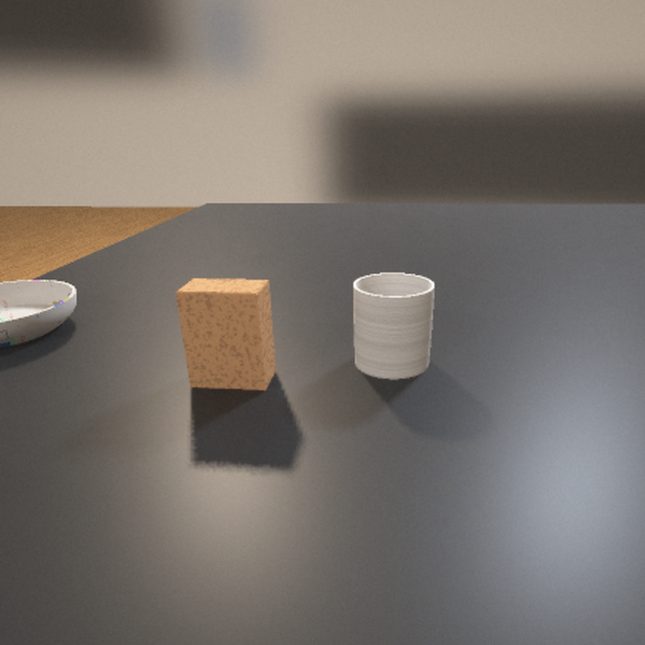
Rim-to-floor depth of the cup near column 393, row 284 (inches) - 2 inches
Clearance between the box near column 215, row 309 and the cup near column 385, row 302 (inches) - 2 inches
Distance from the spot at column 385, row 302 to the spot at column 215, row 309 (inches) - 4 inches
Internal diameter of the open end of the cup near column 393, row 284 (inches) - 2 inches
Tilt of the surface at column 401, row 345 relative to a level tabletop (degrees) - 89 deg
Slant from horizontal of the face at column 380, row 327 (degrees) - 89 deg
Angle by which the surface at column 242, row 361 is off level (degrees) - 90 deg
